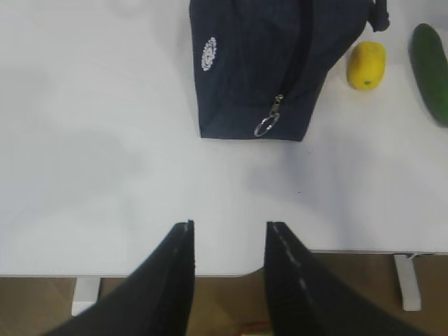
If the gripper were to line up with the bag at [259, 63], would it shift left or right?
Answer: right
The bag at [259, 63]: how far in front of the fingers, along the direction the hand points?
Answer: around 22.6 cm
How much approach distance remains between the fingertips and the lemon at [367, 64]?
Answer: around 36.9 cm
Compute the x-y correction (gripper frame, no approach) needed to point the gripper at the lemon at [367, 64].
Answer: right 18.3 cm and up 2.5 cm
